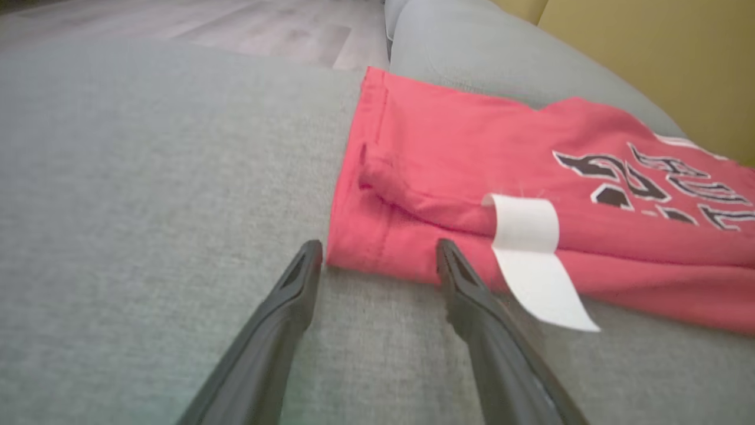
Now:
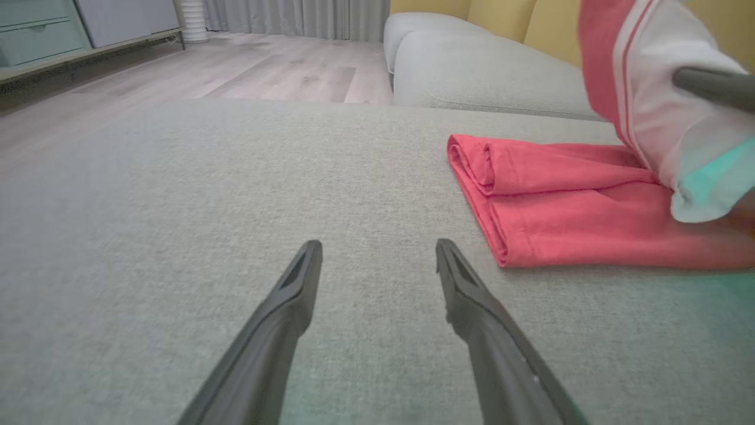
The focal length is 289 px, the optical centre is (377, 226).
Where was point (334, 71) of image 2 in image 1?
[326, 28]
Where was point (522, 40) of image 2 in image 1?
[537, 22]
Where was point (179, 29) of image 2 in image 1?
out of view
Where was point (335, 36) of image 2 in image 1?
out of view
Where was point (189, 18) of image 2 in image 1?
out of view
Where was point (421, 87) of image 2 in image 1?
[425, 61]
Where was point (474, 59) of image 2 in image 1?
[489, 35]
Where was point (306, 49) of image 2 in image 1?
[298, 0]
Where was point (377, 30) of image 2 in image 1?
out of view
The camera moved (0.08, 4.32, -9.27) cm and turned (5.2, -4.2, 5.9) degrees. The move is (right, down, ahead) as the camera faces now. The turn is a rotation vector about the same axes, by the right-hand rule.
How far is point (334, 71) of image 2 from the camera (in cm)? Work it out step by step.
In image 1: (326, 28)
Lens distortion: small
Without the rotation = (326, 28) rotated by (-5.2, 4.2, -5.9) degrees = (332, 71)
Disparity in x = 332 − 334 = -2 px, too small to triangulate
Depth by eye ≈ 199.9 cm
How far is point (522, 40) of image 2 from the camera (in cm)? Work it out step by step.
In image 1: (537, 22)
Lens distortion: too large to triangulate
Depth by eye ≈ 140.5 cm
